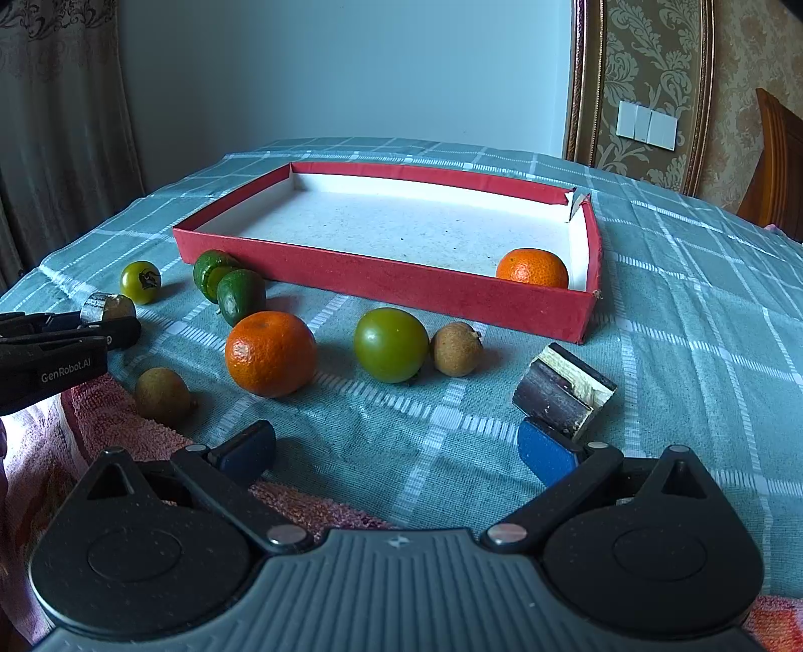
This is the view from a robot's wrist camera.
Out of the brown fruit at pixel (455, 345) and the green tomato at pixel (391, 342), the wider one in real life is the green tomato.
Pushing the orange at pixel (271, 351) to the red box at pixel (361, 211) moves it, in depth from the camera, farther
The orange at pixel (271, 351) is offset from the green tomato at pixel (391, 342), in the camera's directions, by 52 mm to the left, 4 mm down and 6 mm back.
The brown fruit at pixel (455, 345) is the target; the vertical direction the red box at pixel (361, 211) needs to travel in the image is down.
the brown fruit at pixel (455, 345) is the destination; in depth from the camera, the red box at pixel (361, 211) goes closer
Horizontal move in the image needed to bring the orange at pixel (271, 351) to the brown fruit at pixel (455, 345): right.
